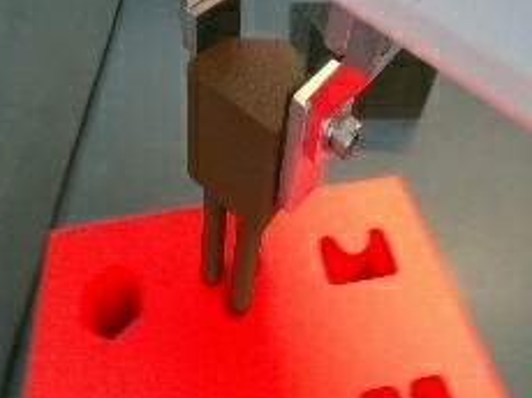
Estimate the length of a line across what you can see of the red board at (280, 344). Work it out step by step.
Actual span: about 23.3 cm
Edge pixels: (33, 344), (479, 344)
Span in the image = 479 - 33 = 446 px
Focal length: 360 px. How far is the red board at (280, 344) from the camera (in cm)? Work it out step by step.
Distance from the camera = focal length * actual span / span in the image = 360 * 23.3 / 446 = 18.8 cm
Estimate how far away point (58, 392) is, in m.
0.176
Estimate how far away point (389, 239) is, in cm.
22.0
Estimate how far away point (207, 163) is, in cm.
14.3
